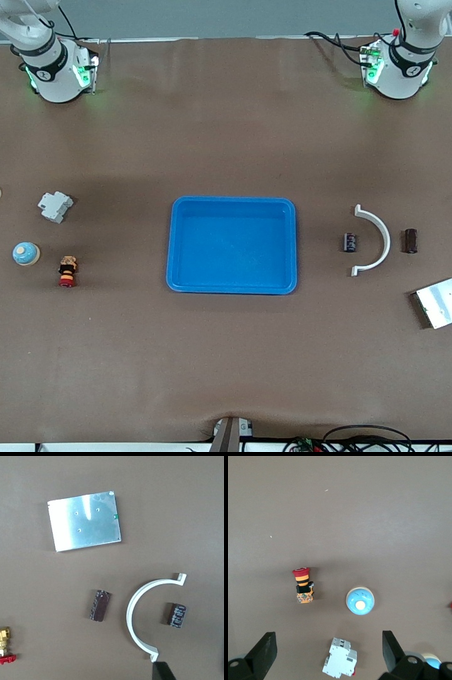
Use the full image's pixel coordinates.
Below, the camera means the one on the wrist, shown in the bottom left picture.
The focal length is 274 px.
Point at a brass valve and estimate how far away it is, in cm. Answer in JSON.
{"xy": [2, 644], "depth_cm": 57.2}
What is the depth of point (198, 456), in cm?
56.1
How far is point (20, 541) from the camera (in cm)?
57.1
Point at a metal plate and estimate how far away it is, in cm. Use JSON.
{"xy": [84, 520], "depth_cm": 53.1}
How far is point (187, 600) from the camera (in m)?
0.593
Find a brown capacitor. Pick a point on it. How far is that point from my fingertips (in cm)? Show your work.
Where the fingertips would meet: pixel (71, 676), depth ≈ 16.4 cm
Brown capacitor: pixel (100, 604), depth ≈ 56.6 cm
Forward = object depth - fingertip depth = 56.6 - 16.4 = 40.2 cm
Right of the fingertips ≈ 3.4 cm
Down from the fingertips ≈ 0.4 cm
Distance = √(forward² + right² + down²) = √(40.2² + 3.4² + 0.4²) = 40.3 cm
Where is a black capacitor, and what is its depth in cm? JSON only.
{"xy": [176, 614], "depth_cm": 56.6}
